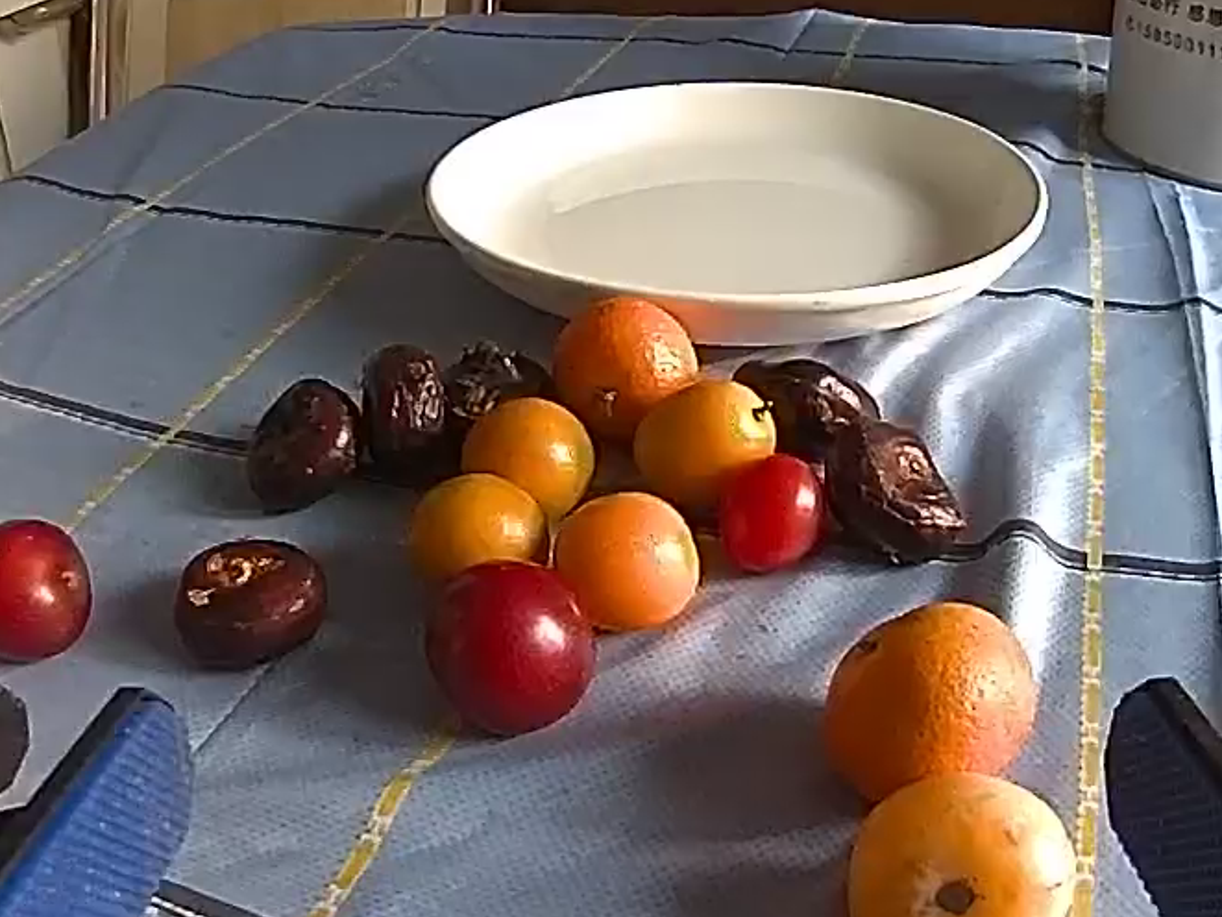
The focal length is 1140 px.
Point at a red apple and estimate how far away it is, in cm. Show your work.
Pixel: (509, 646)
Edges: (470, 568), (548, 723)
Size in the image = sqrt((548 - 470)^2 + (723 - 568)^2) = 174 px
Real size: about 4.0 cm
Distance from the camera = focal length * real size / size in the image = 1140 * 4.0 / 174 = 26.2 cm
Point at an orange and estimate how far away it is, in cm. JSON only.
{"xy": [940, 686], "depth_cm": 22.1}
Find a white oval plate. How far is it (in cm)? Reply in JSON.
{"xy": [775, 211], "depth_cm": 50.3}
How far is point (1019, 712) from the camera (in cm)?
22.2
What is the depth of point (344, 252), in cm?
49.9
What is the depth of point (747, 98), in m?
0.57
